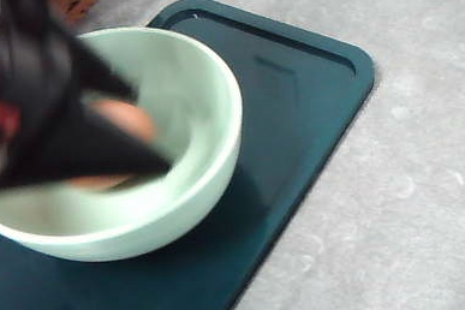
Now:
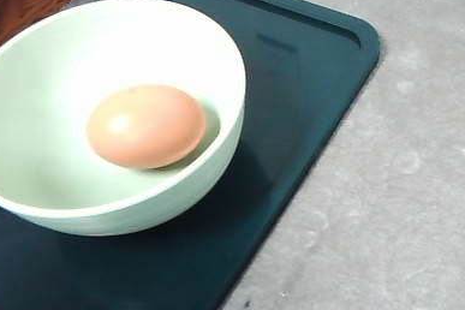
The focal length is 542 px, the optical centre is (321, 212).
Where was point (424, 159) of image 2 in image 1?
[418, 183]
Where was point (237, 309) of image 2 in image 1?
out of view
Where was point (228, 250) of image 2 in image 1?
[225, 275]
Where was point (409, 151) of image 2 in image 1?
[403, 176]
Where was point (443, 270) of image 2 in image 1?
[438, 295]
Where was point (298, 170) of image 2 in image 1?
[294, 194]
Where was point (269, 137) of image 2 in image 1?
[266, 162]
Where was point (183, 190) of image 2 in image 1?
[180, 216]
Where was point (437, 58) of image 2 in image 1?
[431, 84]
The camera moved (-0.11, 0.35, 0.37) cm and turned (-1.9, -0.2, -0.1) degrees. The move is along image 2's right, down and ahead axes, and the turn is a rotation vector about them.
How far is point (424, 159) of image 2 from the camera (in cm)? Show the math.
Same point in image 1: (418, 183)
Lens distortion: small
Corrected for the turn = (418, 183) rotated by (1.9, 0.2, 0.1) degrees = (420, 165)
Disparity in y = 165 - 159 = 6 px, too small to triangulate
Depth by eye ≈ 30.0 cm
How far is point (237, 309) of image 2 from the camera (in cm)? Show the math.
Same point in image 1: out of view, so can't triangulate
Depth by eye ≈ 26.1 cm
